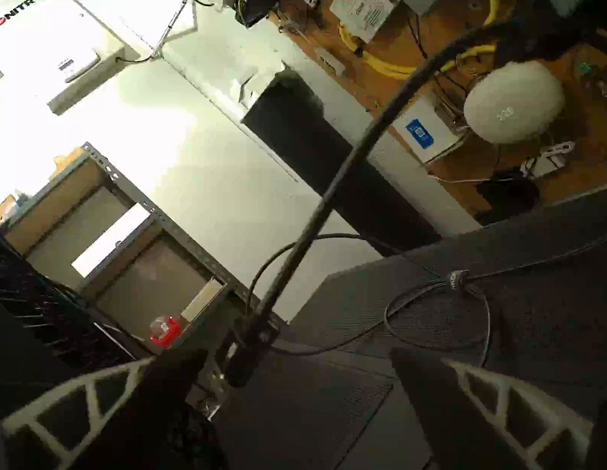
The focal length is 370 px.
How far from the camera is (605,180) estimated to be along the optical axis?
3.343 feet

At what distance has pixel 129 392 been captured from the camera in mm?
81

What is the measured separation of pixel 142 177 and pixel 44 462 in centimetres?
177.0

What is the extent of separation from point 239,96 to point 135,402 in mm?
1770

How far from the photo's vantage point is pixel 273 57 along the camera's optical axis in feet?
5.387

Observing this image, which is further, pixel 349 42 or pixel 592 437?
pixel 349 42

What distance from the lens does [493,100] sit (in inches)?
37.73

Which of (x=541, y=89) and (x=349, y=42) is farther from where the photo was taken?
(x=349, y=42)

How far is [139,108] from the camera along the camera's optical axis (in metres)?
1.724

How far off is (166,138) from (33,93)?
0.647m

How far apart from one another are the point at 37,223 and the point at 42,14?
1.123 metres

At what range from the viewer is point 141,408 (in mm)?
83

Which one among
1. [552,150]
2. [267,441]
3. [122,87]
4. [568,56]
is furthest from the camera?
[122,87]

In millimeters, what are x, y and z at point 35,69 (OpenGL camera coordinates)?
(-1244, 781, -1535)

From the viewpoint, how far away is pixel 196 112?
1.805m

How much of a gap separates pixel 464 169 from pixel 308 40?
0.773 meters

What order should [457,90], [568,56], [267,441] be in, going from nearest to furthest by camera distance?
[267,441]
[568,56]
[457,90]

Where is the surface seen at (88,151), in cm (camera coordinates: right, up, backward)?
(-78.9, 31.4, -129.4)

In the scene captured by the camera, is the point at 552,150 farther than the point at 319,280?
No

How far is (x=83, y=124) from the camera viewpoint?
5.340 feet

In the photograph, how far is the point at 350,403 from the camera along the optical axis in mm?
295

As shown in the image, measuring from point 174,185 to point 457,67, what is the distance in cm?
125.9

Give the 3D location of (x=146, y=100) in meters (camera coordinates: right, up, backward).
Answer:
(-0.761, 0.662, -1.740)
